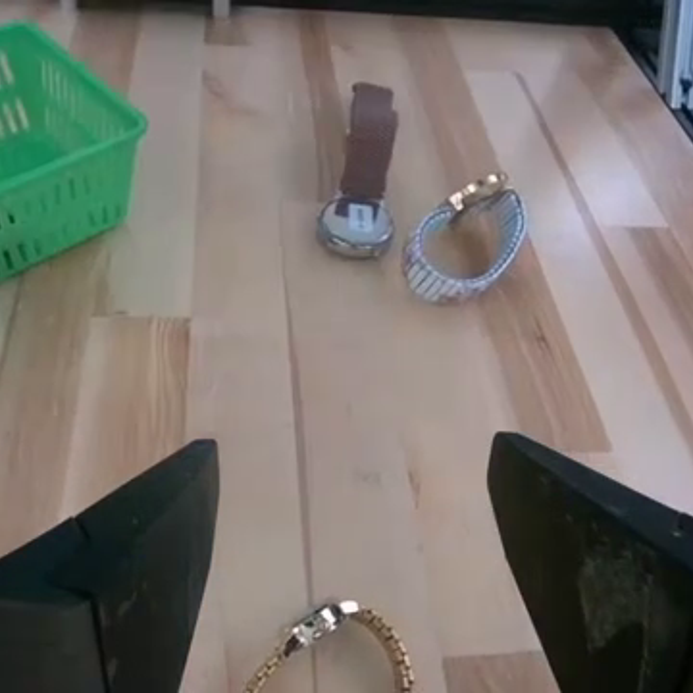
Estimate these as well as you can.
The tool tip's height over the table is 0.124 meters.
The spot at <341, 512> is 0.000 meters above the table.
